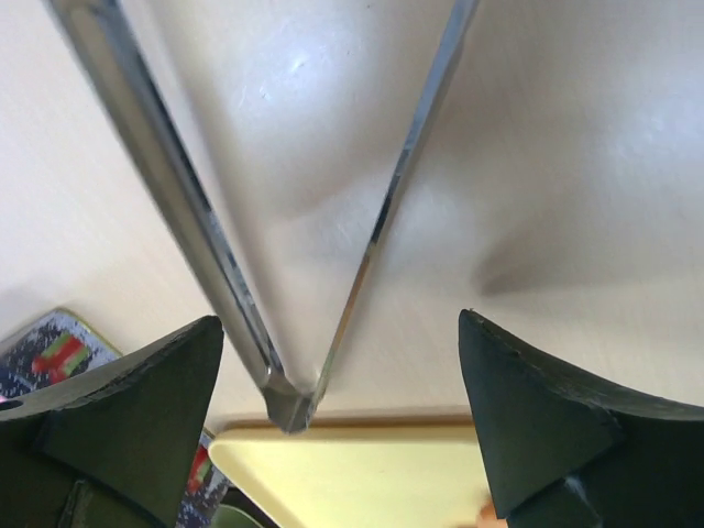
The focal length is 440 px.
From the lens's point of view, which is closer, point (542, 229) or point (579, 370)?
point (579, 370)

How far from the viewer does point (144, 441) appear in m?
0.094

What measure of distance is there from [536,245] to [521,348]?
0.144 ft

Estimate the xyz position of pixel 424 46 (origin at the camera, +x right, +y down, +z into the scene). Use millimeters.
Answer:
(18, -57, 112)

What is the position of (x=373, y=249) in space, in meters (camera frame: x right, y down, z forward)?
(0.007, -0.007, 0.159)

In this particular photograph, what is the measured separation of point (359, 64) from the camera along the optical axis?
0.120m

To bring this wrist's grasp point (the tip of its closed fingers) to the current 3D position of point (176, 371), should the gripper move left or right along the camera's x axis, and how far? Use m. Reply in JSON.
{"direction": "left", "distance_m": 0.040}

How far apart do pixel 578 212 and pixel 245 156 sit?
109mm

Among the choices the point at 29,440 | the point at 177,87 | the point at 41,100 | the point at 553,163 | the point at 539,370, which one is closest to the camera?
the point at 29,440

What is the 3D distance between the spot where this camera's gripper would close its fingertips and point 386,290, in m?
0.029

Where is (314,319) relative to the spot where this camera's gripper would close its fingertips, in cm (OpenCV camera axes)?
(-1.3, 0.4, 4.5)

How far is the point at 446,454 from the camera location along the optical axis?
227 mm

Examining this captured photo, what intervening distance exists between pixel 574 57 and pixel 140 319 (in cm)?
23.8

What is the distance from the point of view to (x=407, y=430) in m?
0.223

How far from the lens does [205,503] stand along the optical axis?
0.287 metres

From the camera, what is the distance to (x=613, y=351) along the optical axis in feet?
0.502

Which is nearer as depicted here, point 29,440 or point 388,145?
point 29,440

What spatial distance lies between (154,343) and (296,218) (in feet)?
0.224

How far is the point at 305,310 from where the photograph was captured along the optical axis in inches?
7.61

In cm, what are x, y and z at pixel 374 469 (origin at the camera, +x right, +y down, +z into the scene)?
(1.2, 12.2, 26.1)

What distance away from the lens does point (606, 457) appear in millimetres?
62

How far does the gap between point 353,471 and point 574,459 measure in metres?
0.227

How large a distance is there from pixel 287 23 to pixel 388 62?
3.0 cm

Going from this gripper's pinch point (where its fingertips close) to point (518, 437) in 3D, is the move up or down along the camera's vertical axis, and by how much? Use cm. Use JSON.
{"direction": "down", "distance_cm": 1.9}

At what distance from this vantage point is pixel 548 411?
0.081 metres

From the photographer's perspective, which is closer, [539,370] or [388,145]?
[539,370]

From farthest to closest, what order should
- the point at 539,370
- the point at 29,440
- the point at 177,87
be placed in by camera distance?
the point at 177,87 → the point at 539,370 → the point at 29,440
